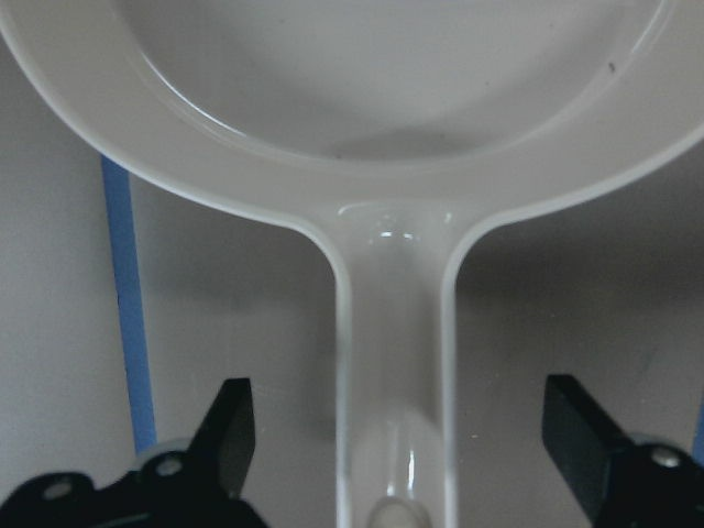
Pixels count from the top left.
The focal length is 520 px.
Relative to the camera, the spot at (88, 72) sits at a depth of 15 centimetres.
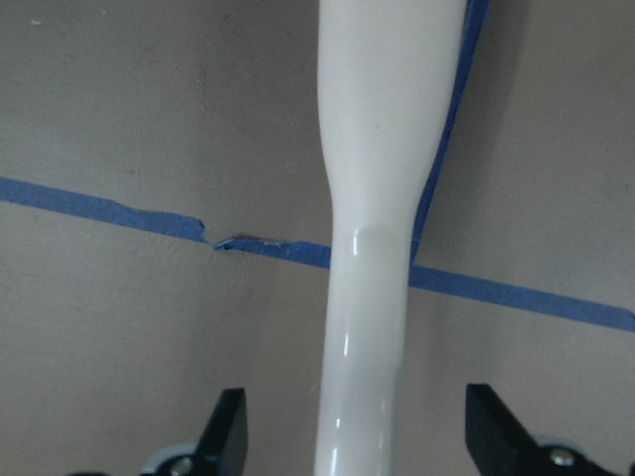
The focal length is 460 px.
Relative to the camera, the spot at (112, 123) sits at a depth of 18 centimetres.
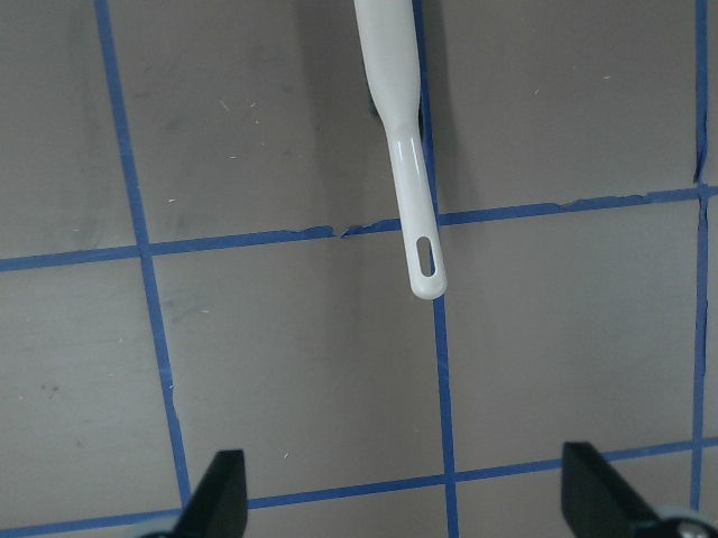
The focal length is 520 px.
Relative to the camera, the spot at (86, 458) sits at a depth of 45 centimetres.
